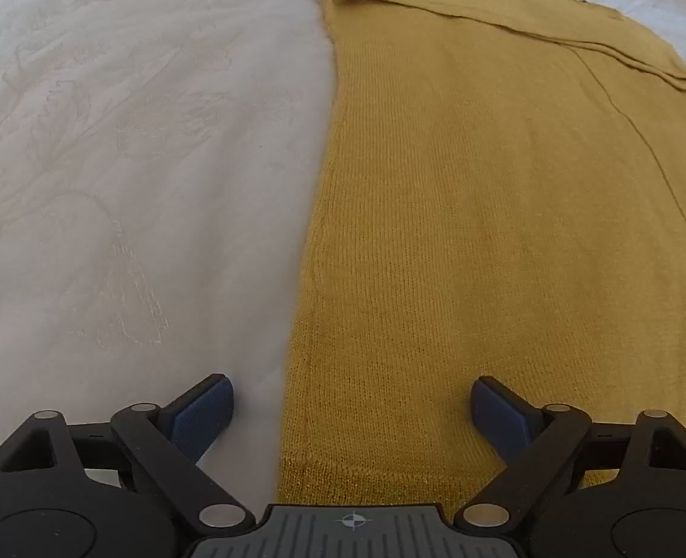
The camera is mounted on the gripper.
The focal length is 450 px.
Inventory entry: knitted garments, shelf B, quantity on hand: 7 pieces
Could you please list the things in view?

A mustard-yellow knitted garment, a whitish fabric surface and a black gripper with blue finger pads are in view.

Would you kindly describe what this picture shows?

The picture shows a mustard-yellow knitted garment laid out on a pale fabric surface, with a black gripper in the foreground.

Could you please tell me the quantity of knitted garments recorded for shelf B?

The recorded quantity is 7 pieces.

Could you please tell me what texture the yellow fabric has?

It has a fine, ribbed knit texture.

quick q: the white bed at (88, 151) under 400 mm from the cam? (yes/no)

Yes.

